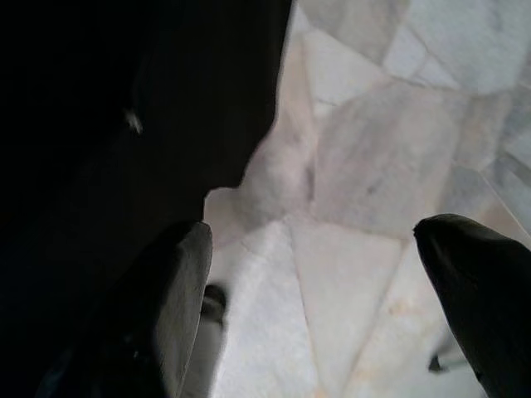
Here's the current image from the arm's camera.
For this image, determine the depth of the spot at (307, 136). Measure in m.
The depth is 0.656 m.
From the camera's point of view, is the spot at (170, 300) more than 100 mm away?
no
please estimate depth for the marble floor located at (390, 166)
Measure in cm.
Maybe 66.7 cm.
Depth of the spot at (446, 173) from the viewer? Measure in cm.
Somewhere near 68.1 cm.
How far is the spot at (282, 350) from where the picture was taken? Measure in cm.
About 65.3 cm.
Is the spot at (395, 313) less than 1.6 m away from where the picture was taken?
yes
